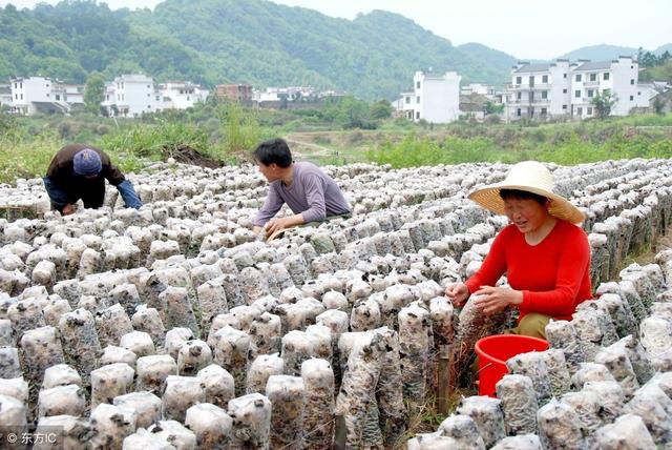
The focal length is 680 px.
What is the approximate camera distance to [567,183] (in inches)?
318

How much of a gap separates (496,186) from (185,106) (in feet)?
175

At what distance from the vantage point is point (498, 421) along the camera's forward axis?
219cm

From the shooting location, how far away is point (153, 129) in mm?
13188

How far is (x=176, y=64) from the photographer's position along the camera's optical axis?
67812 millimetres

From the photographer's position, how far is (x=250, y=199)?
277 inches

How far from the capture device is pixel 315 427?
2566mm

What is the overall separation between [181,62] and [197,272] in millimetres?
68195

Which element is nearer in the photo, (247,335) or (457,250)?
(247,335)

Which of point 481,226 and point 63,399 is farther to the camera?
point 481,226

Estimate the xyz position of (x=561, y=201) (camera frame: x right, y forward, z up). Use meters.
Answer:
(1.06, 3.18, 0.11)

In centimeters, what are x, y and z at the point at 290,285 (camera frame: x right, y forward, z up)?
(-26, 382, -34)

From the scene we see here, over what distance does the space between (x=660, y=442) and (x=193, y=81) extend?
68295mm

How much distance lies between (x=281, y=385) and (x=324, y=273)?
1.58m

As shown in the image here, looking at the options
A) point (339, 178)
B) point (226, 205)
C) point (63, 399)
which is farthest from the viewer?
point (339, 178)

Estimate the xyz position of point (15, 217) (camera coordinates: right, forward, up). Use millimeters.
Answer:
(-2915, 6141, 72)

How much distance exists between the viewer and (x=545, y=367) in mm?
2520

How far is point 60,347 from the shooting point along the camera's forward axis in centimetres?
276

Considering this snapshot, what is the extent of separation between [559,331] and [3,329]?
2.31 meters

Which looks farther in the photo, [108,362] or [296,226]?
[296,226]

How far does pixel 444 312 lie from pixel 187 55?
70.8m

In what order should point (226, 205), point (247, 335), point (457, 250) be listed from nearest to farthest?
point (247, 335) → point (457, 250) → point (226, 205)

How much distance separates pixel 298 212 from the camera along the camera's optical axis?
215 inches
